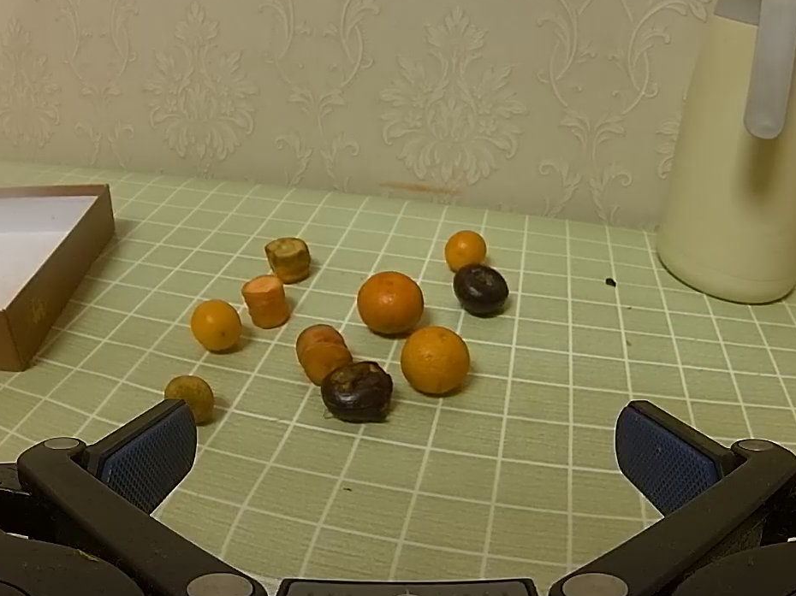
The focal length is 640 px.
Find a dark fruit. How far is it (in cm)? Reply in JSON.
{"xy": [482, 292], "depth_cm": 44.7}
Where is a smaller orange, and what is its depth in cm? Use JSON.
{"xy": [434, 357], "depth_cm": 36.5}
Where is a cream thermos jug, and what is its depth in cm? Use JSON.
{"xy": [762, 117], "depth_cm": 37.1}
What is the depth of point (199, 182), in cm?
64.8
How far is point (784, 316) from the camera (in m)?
0.46
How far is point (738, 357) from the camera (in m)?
0.41
